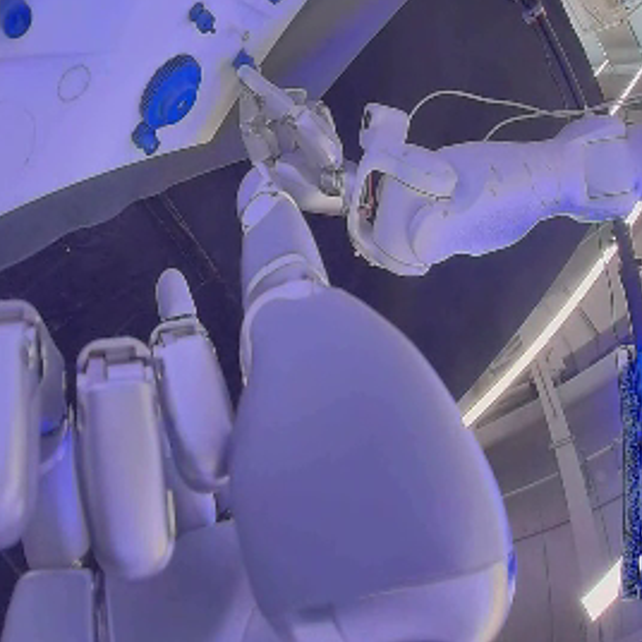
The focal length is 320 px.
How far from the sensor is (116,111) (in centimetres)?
19.7

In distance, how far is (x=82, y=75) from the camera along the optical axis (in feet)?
0.465

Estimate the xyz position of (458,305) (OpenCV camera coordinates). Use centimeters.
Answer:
(54.8, -5.0, 123.9)

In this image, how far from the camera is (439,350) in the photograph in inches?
50.59

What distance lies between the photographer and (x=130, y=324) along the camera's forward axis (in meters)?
0.704

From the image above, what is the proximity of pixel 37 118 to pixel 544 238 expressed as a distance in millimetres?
1544

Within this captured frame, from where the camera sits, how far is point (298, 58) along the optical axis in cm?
42.4

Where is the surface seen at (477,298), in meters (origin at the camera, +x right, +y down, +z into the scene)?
(0.632, -0.073, 1.234)

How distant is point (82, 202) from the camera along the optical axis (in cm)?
24.6

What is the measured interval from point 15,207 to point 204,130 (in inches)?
9.89

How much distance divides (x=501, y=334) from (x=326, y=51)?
45.78 inches

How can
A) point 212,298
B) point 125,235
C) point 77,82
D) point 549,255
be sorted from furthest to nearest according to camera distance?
point 549,255 > point 212,298 > point 125,235 > point 77,82

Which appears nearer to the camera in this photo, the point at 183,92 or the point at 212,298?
the point at 183,92

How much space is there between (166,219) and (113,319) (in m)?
0.273

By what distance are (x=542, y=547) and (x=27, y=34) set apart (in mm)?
3420

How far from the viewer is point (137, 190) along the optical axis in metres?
0.331

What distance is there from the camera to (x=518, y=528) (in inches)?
89.33

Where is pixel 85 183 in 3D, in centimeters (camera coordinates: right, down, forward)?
(-20.7, -10.1, 22.8)

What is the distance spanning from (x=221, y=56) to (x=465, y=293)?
117.7 centimetres

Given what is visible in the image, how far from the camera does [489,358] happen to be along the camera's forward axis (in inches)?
50.69

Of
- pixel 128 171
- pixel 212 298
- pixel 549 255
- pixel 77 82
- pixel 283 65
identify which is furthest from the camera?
pixel 549 255

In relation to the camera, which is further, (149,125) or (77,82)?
(149,125)

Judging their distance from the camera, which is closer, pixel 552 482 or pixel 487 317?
pixel 487 317
